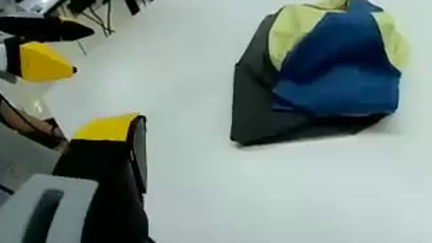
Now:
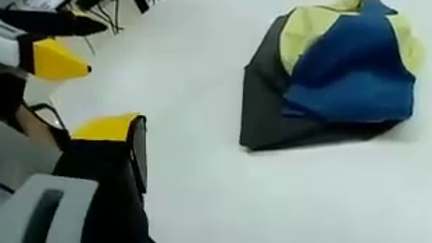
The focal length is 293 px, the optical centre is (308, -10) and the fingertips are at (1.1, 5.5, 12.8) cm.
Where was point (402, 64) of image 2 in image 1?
[387, 60]
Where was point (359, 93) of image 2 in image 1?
[345, 88]
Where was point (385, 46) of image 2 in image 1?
[370, 42]
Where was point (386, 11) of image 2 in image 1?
[372, 9]
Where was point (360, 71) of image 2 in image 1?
[346, 66]
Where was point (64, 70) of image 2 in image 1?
[51, 71]
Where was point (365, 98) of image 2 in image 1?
[352, 92]
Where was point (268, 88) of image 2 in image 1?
[258, 84]
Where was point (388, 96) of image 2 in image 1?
[374, 90]
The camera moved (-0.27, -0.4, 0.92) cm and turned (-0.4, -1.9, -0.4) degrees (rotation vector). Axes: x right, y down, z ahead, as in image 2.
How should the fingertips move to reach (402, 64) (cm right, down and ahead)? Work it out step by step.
In image 1: (387, 60)
Lens distortion: small
Without the rotation = (387, 60) rotated by (0.4, 1.9, 0.4) degrees = (397, 59)
Shift in x = 397 - 402 = -5 px, too small to triangulate
Depth by eye ≈ 29.2 cm
Right of the camera ≈ 9.9 cm
Down from the camera ≈ 7.8 cm
Offset = (right, down, depth) - fingertips = (9.9, 7.8, 29.2) - (1.1, 5.5, 12.8) = (8.8, 2.3, 16.4) cm
If I closed now, would that point be between the fingertips? no
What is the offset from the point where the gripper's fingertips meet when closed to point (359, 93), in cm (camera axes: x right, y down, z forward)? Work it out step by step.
In image 1: (345, 88)
Lens distortion: small
Without the rotation = (345, 88) rotated by (0.4, 1.9, 0.4) degrees = (354, 86)
Shift in y = 86 - 93 = -7 px, too small to triangulate
Depth by eye ≈ 26.6 cm
Right of the camera ≈ 4.9 cm
Down from the camera ≈ 9.9 cm
Offset = (right, down, depth) - fingertips = (4.9, 9.9, 26.6) - (1.1, 5.5, 12.8) = (3.8, 4.4, 13.8) cm
If I closed now, would that point be between the fingertips? no
